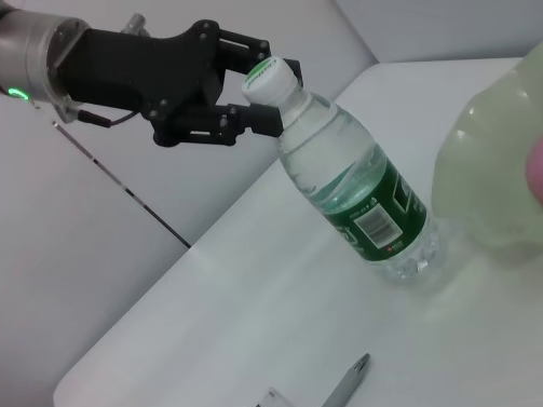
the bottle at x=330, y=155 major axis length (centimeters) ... 18.5
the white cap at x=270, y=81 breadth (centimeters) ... 3.1
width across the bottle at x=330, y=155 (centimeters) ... 6.0
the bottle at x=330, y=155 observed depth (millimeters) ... 422
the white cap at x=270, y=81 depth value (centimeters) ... 39.3
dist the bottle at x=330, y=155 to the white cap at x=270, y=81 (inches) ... 2.4
